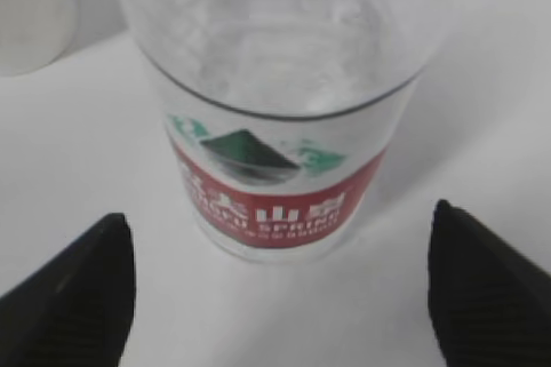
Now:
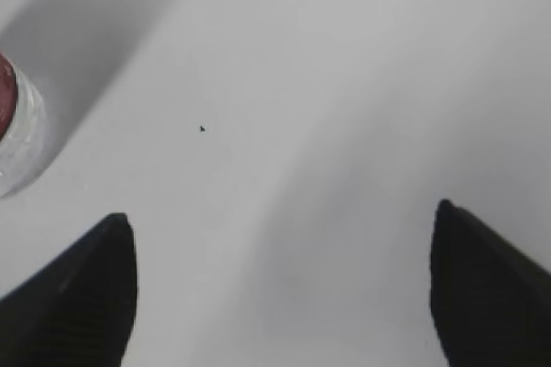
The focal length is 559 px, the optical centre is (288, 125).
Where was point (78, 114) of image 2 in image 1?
[377, 201]
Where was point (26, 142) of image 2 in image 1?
[344, 227]
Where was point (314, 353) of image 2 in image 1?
out of view
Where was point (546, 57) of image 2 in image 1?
out of view
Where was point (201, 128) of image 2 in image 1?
hidden
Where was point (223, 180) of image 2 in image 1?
hidden
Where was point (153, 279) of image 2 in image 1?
out of view
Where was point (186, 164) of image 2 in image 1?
hidden
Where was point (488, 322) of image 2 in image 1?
on the gripper
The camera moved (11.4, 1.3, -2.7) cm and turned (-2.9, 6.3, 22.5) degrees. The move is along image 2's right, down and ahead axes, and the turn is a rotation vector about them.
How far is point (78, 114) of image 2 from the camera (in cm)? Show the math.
Match in image 1: (377, 201)
Lens distortion: small
Without the rotation = (377, 201) rotated by (2.9, -6.3, -22.5) degrees = (332, 145)
Shift in x = 332 - 78 = 254 px
Pixels from centre = 332 - 288 = 44 px
Depth = (focal length × move right - pixels from centre × move ahead) / shift = (559 × 11.4 - 44 × (-2.7)) / 254 = (6372.6 - (-118.8)) / 254 = 6491.4 / 254 = 25.6 cm
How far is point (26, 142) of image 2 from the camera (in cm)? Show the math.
Match in image 1: (344, 227)
Lens distortion: small
Without the rotation = (344, 227) rotated by (2.9, -6.3, -22.5) degrees = (312, 181)
Shift in x = 312 - 26 = 286 px
Pixels from centre = 312 - 288 = 24 px
Depth = (focal length × move right - pixels from centre × move ahead) / shift = (559 × 11.4 - 24 × (-2.7)) / 286 = (6372.6 - (-64.8)) / 286 = 6437.4 / 286 = 22.5 cm
